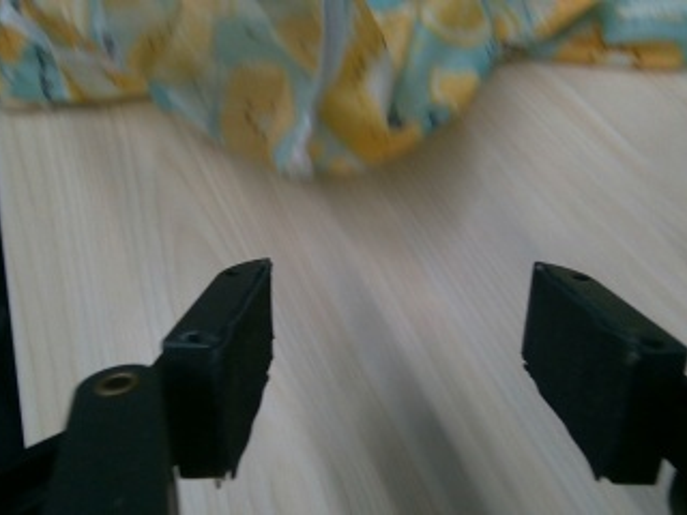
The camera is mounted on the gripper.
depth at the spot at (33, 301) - 17.4 centimeters
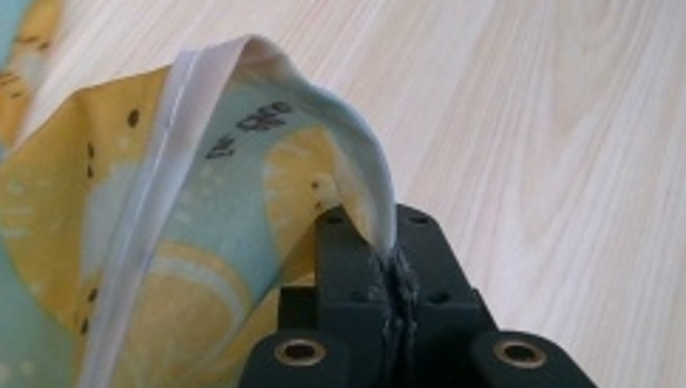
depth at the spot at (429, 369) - 8.2 centimeters
